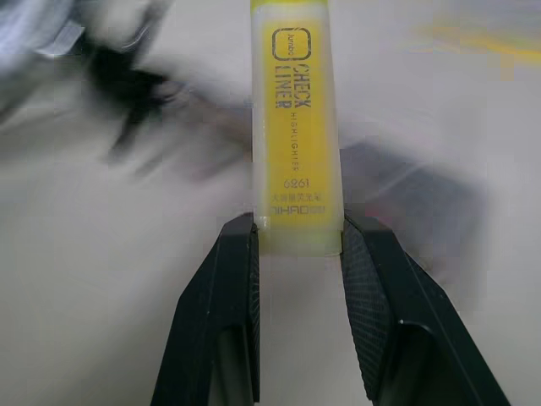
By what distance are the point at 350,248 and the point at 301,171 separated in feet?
0.080

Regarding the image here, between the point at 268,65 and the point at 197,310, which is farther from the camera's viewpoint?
the point at 268,65

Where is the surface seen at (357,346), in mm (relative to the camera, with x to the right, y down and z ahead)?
(21, 33, 76)

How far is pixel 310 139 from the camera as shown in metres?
0.093

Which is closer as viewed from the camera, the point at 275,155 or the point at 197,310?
the point at 197,310

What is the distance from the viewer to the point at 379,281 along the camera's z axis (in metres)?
0.064

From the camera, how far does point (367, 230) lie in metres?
0.078

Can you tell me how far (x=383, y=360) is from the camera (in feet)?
0.205

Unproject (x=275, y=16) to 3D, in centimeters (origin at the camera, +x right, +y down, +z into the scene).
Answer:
(0.3, -5.6, 9.9)

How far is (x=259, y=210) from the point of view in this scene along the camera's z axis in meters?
0.092

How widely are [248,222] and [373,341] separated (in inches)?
1.64

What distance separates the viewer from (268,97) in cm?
9.6

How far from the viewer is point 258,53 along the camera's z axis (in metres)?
0.099

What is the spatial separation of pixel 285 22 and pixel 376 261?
7.5 cm

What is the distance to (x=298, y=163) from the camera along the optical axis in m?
0.092

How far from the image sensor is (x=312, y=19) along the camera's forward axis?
0.324 ft

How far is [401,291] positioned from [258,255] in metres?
0.037

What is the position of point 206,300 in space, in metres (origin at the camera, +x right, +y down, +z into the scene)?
(-0.011, 0.019, 0.063)

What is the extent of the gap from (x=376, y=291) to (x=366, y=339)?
1.2 centimetres

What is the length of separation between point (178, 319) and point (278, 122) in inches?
2.31
